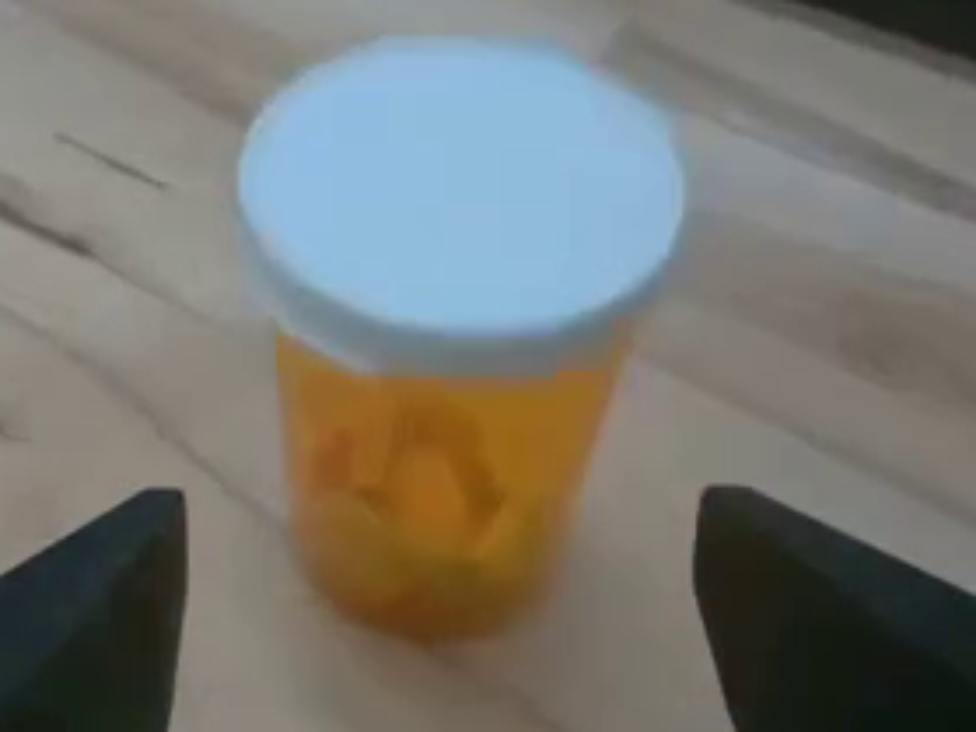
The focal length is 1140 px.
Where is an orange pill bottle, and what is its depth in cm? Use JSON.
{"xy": [460, 173], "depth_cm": 11.6}
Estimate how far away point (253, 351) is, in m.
0.185
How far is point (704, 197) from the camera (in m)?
0.208
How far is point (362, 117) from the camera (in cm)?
12.1
